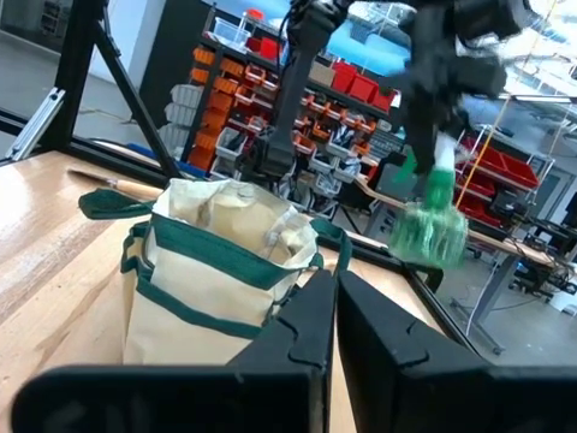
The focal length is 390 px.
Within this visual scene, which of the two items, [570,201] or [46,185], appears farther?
[570,201]

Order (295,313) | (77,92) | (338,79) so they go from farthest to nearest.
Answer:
(338,79) → (77,92) → (295,313)

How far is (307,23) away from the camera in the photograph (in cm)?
67.6

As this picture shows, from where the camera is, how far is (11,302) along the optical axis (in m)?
0.332

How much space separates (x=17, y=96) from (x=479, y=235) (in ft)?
12.462

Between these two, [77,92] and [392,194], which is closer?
[77,92]

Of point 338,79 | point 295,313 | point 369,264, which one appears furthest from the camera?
point 338,79

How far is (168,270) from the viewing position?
0.843 feet

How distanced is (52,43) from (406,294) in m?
5.846

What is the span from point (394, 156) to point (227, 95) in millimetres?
1182

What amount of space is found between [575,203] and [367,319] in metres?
5.782

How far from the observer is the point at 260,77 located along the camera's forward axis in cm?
257.4

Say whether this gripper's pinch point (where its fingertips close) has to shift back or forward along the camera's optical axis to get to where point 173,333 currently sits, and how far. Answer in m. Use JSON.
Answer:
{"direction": "forward", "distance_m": 0.154}

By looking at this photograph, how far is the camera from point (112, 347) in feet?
1.088

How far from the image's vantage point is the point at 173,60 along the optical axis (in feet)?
12.066

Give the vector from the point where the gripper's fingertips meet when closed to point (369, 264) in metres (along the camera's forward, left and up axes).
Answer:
(0.695, -0.156, -0.080)

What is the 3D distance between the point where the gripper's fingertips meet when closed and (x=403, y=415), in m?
0.055

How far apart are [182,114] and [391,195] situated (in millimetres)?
1535

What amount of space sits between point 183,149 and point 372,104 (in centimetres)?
133.2

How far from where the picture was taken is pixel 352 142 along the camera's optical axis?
7.754ft

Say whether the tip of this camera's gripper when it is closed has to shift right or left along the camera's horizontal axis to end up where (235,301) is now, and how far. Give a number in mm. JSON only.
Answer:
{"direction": "left", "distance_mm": 48}

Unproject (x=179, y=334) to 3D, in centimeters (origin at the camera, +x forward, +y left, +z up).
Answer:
(26.3, 7.4, -8.0)

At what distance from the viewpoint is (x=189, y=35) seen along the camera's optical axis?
3.612 metres

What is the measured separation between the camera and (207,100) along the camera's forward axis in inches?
104.12

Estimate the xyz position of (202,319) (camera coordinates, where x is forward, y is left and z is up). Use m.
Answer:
(0.260, 0.058, -0.069)

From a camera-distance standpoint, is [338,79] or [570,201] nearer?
[338,79]

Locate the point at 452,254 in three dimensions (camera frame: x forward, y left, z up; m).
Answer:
(0.467, -0.199, -0.046)
